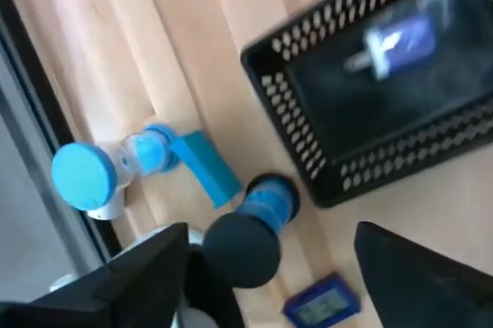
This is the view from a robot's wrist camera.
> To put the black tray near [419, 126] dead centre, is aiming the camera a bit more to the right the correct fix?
yes
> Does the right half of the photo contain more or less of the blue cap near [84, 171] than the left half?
less
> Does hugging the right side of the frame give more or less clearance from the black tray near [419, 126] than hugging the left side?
less
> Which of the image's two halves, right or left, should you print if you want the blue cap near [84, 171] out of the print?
right
